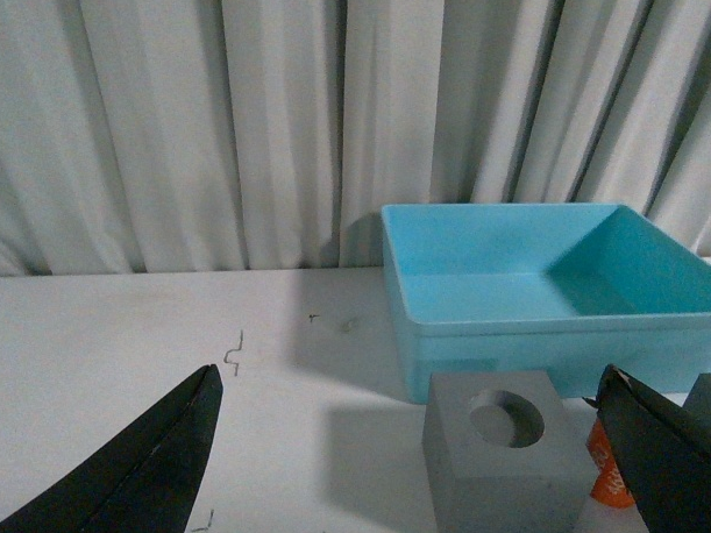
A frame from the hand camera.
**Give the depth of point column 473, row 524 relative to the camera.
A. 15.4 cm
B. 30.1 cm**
B.

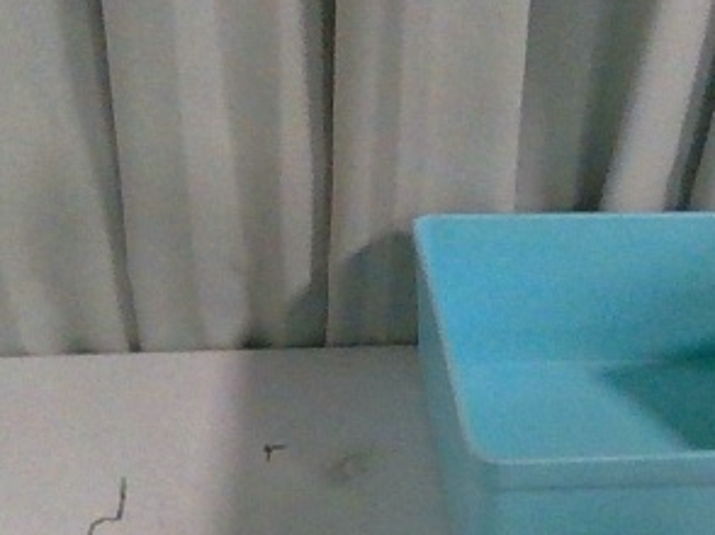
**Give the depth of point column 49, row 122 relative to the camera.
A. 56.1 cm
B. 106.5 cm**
A.

